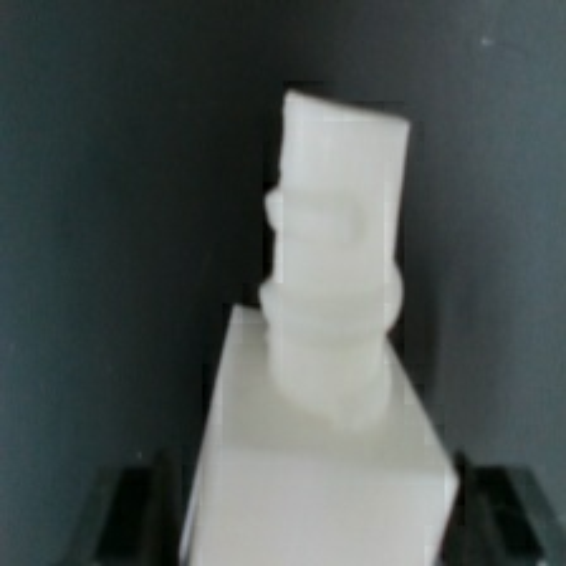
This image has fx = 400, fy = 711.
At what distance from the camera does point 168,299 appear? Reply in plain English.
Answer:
Point 168,299 sits about 8.7 centimeters away.
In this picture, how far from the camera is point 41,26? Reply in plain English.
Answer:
Looks like 7.7 centimeters.
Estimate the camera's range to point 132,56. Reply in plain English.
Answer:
7.9 centimeters, roughly.
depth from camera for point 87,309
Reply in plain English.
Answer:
I'd estimate 8.7 centimeters.
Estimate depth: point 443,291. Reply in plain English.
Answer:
I'd estimate 9.1 centimeters.
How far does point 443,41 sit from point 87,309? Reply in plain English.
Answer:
Approximately 8.2 centimeters.
